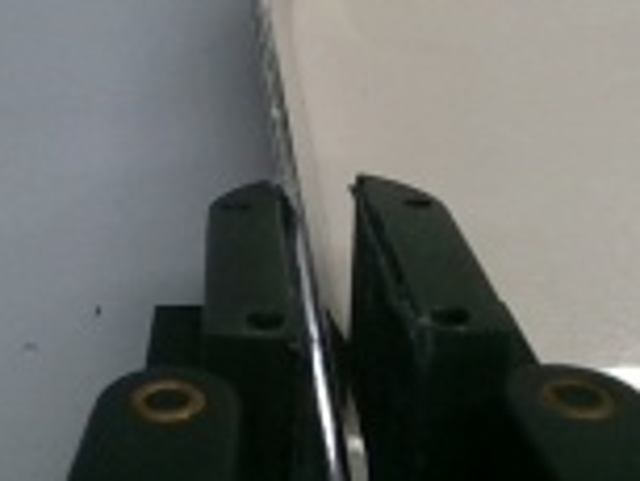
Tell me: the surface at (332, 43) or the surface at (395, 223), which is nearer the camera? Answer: The surface at (395, 223).
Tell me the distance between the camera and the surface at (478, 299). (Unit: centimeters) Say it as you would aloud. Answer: Eight centimetres.
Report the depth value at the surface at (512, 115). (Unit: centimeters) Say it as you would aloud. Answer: Thirteen centimetres.
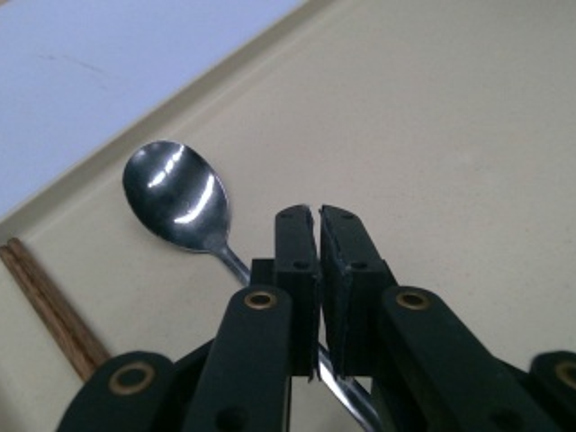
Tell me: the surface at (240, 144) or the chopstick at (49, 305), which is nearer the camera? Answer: The chopstick at (49, 305).
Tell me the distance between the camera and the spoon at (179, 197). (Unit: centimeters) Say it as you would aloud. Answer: Fifteen centimetres.
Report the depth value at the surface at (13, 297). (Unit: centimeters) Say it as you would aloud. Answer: Fifteen centimetres.
